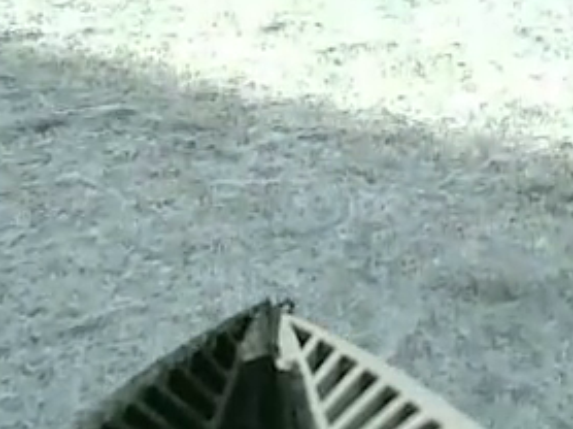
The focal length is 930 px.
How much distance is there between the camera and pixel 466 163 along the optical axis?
21.4 centimetres

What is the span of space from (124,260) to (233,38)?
0.065 m

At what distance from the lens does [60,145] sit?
20.9cm

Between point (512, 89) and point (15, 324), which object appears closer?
point (15, 324)

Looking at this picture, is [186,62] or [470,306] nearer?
[470,306]

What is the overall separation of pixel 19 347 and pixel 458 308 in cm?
9.0

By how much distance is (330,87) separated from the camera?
222 millimetres

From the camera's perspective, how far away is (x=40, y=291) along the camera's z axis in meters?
0.192

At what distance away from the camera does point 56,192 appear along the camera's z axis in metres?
0.203

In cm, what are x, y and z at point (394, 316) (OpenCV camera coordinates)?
(2.3, 2.1, 19.5)

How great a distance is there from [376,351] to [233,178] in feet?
0.165

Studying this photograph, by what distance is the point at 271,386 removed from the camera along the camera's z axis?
0.403 ft

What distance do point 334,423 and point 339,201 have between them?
104 mm

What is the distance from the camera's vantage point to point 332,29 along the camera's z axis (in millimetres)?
231

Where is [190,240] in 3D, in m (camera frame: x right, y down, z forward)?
(-0.020, 0.005, 0.200)

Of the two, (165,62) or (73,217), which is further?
(165,62)

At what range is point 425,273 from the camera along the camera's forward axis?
20.0 cm

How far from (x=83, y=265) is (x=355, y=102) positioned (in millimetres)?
74

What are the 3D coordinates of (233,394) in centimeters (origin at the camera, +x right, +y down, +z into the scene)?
(-0.6, 2.2, 11.5)

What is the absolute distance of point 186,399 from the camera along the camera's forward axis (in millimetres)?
114

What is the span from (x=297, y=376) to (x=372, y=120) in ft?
0.361
